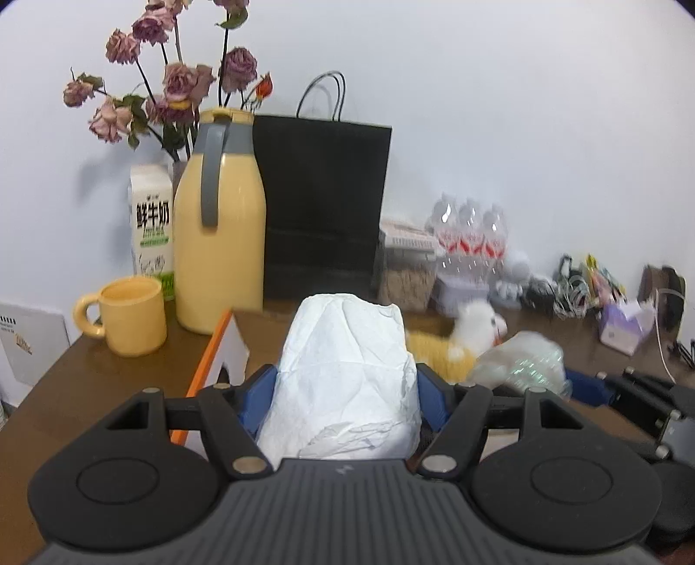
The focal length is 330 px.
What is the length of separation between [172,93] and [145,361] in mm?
372

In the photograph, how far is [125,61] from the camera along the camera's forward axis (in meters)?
0.341

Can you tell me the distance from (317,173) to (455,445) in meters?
0.518

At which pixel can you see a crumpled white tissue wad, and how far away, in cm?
(345, 373), 13.5 cm

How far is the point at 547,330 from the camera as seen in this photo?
0.600m

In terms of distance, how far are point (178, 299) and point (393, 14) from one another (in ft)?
2.287

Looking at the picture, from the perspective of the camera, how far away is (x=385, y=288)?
23.35 inches

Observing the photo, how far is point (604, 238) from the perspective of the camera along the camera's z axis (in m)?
0.737

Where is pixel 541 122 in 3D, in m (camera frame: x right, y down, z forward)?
(0.480, -0.413, 0.612)

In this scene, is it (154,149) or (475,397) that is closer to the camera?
(475,397)

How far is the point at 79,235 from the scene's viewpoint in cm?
59.1

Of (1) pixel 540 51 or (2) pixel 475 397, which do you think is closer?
(2) pixel 475 397

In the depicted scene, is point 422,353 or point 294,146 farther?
point 294,146

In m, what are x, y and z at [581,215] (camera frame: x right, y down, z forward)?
(0.653, -0.208, 0.707)

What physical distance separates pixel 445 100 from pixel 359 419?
685mm

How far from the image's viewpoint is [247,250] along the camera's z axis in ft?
1.407

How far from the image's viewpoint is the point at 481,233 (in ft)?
2.189

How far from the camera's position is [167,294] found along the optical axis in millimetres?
513
